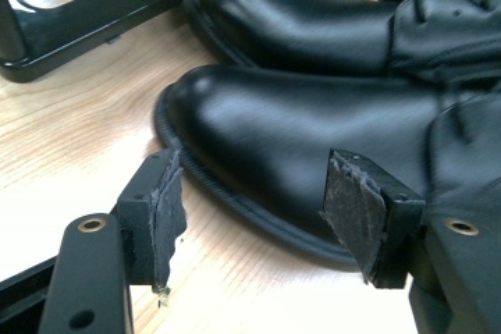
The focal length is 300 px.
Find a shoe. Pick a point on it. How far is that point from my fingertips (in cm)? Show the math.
Where the fingertips would meet: pixel (251, 172), depth ≈ 11.2 cm
Shoe: pixel (253, 121), depth ≈ 15.9 cm
Forward = object depth - fingertip depth = 15.9 - 11.2 = 4.7 cm
Right of the fingertips ≈ 0.6 cm
Down from the fingertips ≈ -2.6 cm
Total distance = √(forward² + right² + down²) = √(4.7² + 0.6² + (-2.6)²) = 5.4 cm
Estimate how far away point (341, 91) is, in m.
0.18
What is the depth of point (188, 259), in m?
0.17
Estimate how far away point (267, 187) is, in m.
0.16
